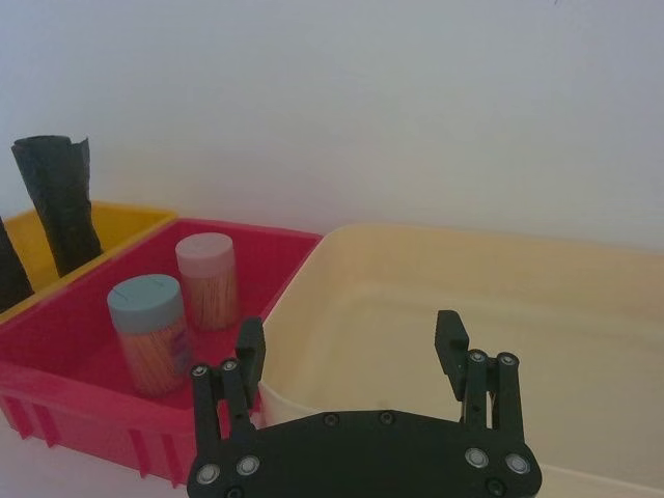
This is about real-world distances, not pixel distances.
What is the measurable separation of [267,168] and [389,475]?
0.378m

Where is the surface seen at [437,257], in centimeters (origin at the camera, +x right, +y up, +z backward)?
(10.4, -0.9, -41.0)

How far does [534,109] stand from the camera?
0.342 m

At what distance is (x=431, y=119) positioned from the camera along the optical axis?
36.3 centimetres

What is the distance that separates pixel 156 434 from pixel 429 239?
28.8 centimetres

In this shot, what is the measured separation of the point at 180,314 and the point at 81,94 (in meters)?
0.335

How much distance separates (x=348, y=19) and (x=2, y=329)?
354mm

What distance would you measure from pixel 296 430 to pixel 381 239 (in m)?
0.319

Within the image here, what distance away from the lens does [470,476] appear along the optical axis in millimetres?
99

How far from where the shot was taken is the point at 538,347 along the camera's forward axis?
359mm

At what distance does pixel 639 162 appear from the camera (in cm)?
34.1

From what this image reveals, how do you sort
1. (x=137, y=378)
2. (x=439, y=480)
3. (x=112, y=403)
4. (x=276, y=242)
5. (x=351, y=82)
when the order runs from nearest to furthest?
(x=439, y=480) < (x=112, y=403) < (x=137, y=378) < (x=351, y=82) < (x=276, y=242)

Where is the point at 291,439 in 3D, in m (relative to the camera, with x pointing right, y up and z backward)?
(-0.012, -0.052, -0.110)

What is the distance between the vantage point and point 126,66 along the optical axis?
0.433 meters

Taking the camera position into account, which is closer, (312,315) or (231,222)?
(312,315)

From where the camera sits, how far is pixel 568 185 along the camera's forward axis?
360 mm

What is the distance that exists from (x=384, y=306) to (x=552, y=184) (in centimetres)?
19.6

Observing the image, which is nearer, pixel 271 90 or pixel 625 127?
pixel 625 127

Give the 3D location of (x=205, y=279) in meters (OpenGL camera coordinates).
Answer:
(-0.111, -0.027, -0.353)

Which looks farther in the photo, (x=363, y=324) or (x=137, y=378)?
(x=363, y=324)

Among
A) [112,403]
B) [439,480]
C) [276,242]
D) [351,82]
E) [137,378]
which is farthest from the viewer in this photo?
[276,242]

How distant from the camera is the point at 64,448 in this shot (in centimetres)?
27.0

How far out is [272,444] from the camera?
10.9cm
